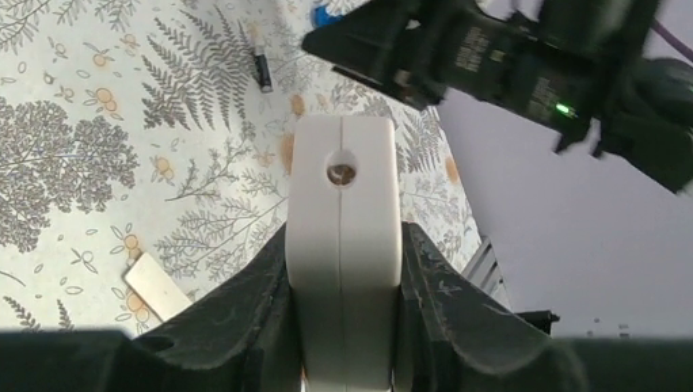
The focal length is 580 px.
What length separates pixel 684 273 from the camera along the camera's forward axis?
2.590 ft

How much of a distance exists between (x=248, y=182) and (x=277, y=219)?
0.042m

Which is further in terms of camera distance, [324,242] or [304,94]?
[304,94]

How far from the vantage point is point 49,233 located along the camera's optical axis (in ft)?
1.079

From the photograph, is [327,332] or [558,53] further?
[558,53]

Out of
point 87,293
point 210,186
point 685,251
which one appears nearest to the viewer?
point 87,293

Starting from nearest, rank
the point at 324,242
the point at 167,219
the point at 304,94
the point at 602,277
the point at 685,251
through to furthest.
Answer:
the point at 324,242
the point at 167,219
the point at 304,94
the point at 685,251
the point at 602,277

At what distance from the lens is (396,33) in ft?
1.306

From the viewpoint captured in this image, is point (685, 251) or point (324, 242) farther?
point (685, 251)

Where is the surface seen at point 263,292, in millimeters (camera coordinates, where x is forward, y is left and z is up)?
(96, 13, -16)

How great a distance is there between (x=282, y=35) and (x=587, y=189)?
49.7 cm

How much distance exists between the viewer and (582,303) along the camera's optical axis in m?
0.871

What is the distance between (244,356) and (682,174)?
0.373 meters

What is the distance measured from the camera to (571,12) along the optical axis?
0.342m

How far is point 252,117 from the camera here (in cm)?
49.7

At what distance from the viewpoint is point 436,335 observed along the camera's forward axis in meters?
0.080

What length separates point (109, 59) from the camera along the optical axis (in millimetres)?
386

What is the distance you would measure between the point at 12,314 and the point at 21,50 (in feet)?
0.486

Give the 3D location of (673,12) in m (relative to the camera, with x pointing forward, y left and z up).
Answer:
(0.692, -0.405, 0.226)

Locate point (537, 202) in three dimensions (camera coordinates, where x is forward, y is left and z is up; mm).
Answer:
(853, -282, -10)

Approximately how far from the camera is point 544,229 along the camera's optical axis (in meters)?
0.862

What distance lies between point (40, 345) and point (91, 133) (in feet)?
1.186

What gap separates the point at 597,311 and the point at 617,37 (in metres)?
0.618
